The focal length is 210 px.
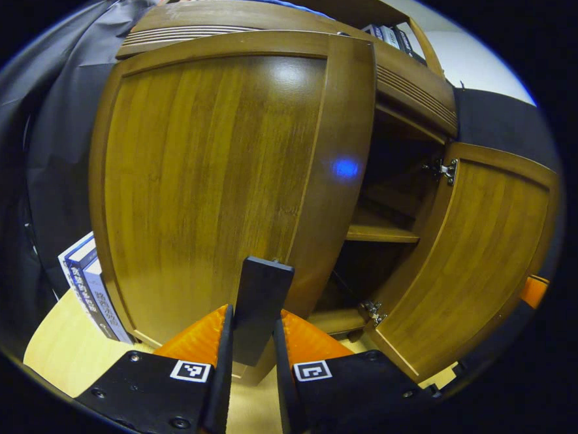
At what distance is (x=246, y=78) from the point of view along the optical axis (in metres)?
0.11

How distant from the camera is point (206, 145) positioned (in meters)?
0.13

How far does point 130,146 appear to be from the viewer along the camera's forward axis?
0.482 ft

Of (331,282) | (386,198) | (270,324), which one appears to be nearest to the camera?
(270,324)

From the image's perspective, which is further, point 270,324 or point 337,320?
point 337,320

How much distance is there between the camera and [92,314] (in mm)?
232

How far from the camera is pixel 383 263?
17.91 inches

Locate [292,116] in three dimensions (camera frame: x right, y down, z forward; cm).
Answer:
(0.5, -7.1, 11.8)

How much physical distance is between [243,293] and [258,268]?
0.02 metres

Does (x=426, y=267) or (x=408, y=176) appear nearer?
(x=426, y=267)

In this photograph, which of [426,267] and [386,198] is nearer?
[426,267]

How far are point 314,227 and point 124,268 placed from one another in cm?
24.5

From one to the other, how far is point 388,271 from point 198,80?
50.8 cm

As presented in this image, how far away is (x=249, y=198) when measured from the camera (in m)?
0.14

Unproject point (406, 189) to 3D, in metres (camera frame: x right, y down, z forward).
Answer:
(0.258, -0.063, 0.400)

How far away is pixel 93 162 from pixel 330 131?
249 millimetres

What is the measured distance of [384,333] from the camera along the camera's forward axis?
0.38 m

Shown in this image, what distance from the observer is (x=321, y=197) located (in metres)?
0.13

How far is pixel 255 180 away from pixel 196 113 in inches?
2.90

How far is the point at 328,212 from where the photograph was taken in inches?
5.18

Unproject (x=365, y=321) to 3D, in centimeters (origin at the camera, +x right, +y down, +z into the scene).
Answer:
(21.0, 30.3, 45.5)

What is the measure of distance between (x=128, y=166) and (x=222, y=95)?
125 millimetres

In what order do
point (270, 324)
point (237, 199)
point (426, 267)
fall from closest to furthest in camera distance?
point (270, 324), point (237, 199), point (426, 267)
